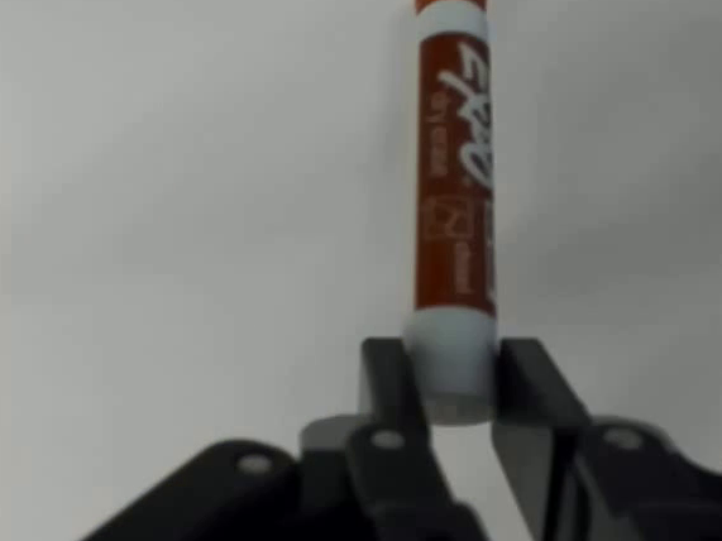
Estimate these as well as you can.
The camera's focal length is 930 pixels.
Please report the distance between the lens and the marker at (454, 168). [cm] Roughly 18.4cm from the viewpoint.
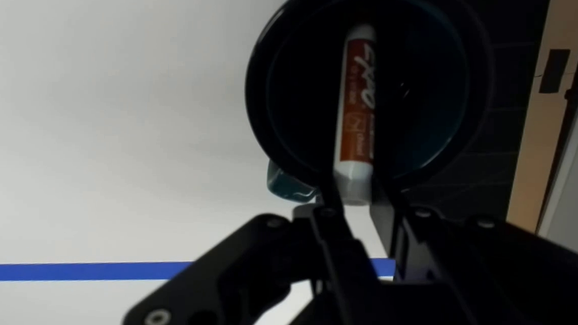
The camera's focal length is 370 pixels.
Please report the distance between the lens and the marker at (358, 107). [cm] Roughly 17.4cm from the viewpoint.
